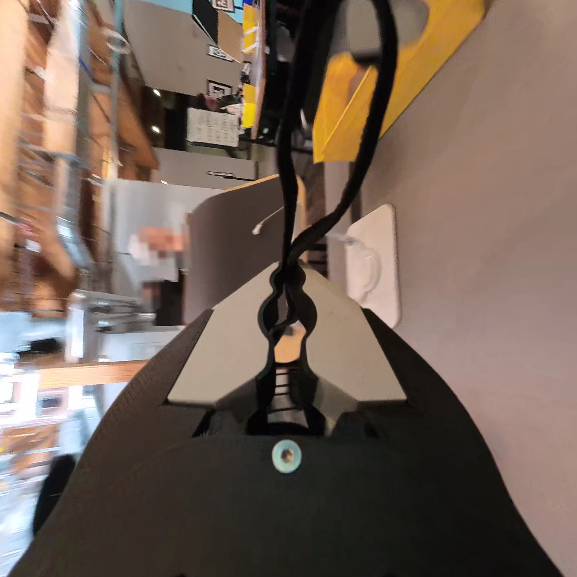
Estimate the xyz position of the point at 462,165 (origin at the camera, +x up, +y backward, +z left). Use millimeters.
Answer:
(151, -299, -214)

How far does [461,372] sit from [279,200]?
37.4cm

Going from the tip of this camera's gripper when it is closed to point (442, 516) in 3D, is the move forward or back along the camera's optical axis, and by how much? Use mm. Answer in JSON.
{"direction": "back", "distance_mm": 110}

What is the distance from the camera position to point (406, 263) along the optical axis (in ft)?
1.28

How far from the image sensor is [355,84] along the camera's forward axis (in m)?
0.51

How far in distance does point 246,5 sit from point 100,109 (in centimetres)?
345.6

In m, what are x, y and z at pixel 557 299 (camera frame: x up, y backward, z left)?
(-0.009, -0.213, -0.236)

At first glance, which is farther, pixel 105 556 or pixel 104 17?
pixel 104 17

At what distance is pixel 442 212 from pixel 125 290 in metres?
4.84

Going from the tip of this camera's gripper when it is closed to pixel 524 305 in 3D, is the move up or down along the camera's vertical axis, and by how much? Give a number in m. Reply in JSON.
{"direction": "down", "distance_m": 0.032}

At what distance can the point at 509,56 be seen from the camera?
24.9 cm

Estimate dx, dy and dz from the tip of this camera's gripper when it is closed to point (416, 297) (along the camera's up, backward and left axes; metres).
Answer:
(-0.030, -0.219, -0.196)

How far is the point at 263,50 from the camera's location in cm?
185.7

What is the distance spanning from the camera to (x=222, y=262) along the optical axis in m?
0.51

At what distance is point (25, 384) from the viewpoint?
2.01 m

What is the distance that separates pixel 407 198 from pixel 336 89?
0.33 m

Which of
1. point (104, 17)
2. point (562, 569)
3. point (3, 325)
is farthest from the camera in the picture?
point (104, 17)

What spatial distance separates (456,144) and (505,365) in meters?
0.27

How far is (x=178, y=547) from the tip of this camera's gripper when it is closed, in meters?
0.13

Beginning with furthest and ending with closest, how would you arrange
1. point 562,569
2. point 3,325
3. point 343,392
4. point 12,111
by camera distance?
point 12,111, point 3,325, point 562,569, point 343,392

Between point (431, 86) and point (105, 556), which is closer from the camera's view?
point (105, 556)

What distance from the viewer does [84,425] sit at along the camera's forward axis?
2.90m

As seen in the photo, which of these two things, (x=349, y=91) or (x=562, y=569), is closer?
(x=562, y=569)

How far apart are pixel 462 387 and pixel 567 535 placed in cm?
13.0

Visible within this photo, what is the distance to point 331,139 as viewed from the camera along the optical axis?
1.433ft

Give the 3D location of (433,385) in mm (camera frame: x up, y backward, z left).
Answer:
(-27, -67, -40)

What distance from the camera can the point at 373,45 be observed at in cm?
12.1
